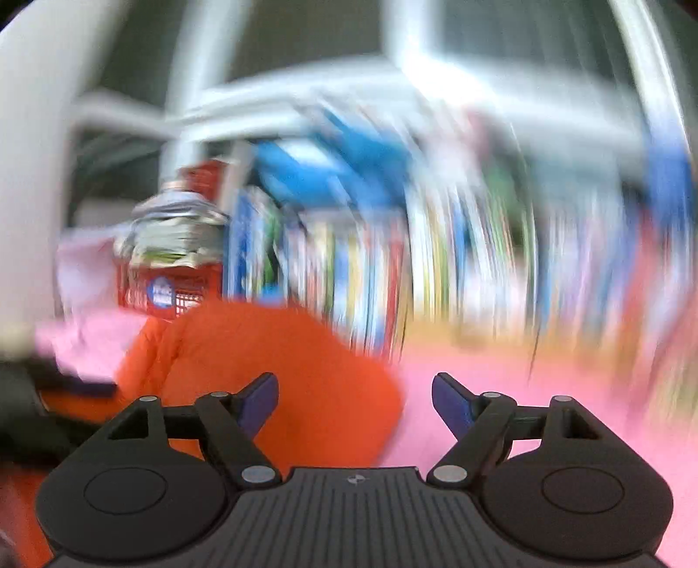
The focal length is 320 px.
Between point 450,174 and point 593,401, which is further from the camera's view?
point 450,174

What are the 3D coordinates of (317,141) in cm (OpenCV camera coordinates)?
(-8.1, -34.3, 63.3)

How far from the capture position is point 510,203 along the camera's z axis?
0.561 metres

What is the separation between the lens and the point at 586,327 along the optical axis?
483 millimetres

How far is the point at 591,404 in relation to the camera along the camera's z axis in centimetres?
35.4

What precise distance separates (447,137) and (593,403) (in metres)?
0.548

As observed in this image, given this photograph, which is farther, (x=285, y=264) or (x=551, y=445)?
(x=285, y=264)

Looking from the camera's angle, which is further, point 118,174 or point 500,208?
point 118,174

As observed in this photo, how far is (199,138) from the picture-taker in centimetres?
86.6

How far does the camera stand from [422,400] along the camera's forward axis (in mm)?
391

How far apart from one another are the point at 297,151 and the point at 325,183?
91mm

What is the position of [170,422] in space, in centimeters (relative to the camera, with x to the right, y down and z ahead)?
(-5.1, 3.3, 7.6)

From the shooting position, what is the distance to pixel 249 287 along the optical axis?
632 mm

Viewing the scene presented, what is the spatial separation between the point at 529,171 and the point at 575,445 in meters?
0.739

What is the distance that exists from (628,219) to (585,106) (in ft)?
1.079

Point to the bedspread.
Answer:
(545, 393)

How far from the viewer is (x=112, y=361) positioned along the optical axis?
1.288 ft

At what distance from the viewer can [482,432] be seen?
0.072 m

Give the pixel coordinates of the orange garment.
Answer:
(262, 358)
